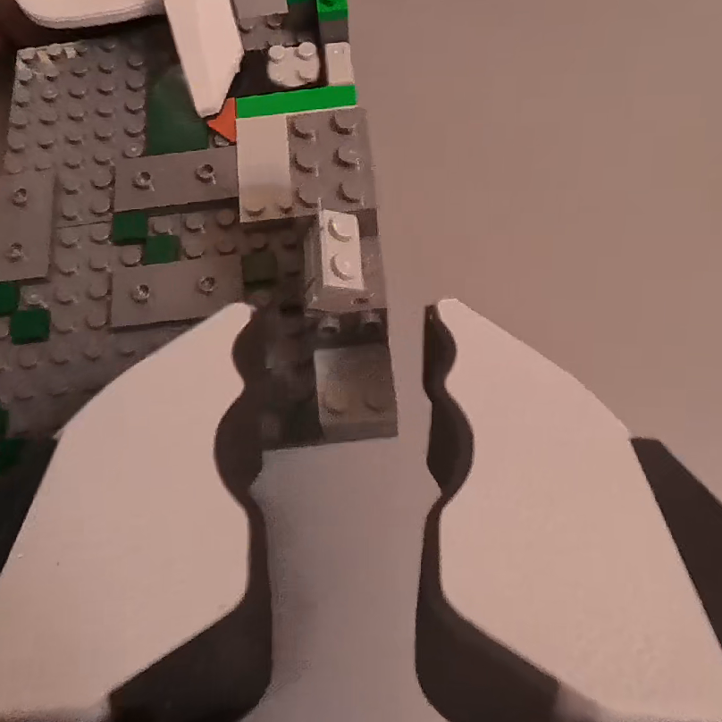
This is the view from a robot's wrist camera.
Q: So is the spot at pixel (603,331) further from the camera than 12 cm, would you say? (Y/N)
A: Y
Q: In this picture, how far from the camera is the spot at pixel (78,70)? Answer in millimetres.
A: about 198 mm
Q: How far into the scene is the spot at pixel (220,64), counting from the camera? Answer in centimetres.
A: about 18.5 cm
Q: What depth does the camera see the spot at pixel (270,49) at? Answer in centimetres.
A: about 19.8 cm
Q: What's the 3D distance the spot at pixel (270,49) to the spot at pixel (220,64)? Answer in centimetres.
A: about 2.0 cm
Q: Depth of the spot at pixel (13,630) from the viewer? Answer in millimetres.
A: about 69 mm
